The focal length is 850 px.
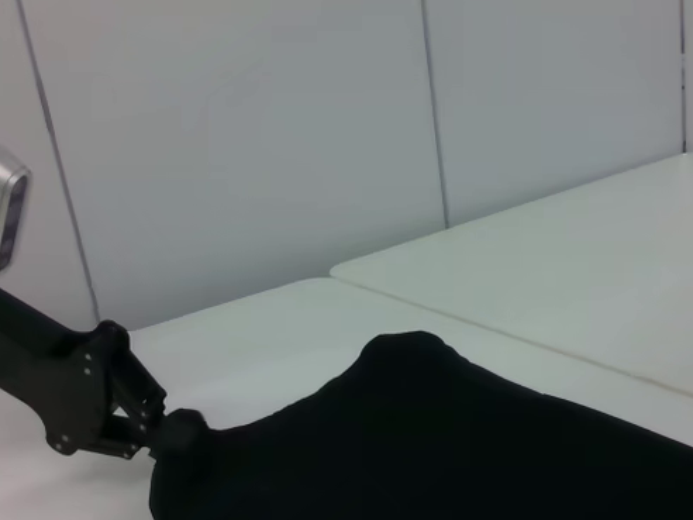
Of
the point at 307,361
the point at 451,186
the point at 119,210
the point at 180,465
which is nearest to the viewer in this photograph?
the point at 180,465

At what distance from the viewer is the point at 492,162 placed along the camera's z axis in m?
1.008

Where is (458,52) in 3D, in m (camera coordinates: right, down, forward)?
(0.125, -0.231, 0.953)

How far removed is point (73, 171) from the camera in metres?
0.790

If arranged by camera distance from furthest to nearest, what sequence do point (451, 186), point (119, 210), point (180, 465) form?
1. point (451, 186)
2. point (119, 210)
3. point (180, 465)

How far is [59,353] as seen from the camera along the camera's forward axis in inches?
18.77

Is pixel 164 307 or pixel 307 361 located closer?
pixel 307 361

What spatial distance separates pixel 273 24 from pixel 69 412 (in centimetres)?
49.2

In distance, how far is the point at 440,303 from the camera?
725 mm

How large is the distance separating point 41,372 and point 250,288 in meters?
0.425

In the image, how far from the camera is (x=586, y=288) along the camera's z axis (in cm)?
70.5

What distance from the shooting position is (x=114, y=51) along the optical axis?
785 mm

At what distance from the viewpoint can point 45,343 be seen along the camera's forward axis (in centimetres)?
47.5

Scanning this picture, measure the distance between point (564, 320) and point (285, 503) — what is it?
0.291m

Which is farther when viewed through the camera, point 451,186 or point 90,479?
point 451,186

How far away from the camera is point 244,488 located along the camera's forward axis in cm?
46.8

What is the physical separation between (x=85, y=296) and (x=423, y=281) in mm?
319

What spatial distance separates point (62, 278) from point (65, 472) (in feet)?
1.013

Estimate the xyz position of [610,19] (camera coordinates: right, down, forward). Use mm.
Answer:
(324, -296, 1046)

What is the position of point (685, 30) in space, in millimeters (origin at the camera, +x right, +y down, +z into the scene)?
(439, -298, 1106)

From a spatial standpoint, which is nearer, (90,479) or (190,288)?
(90,479)

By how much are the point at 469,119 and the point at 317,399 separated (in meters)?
0.517

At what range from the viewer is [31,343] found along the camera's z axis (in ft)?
1.557
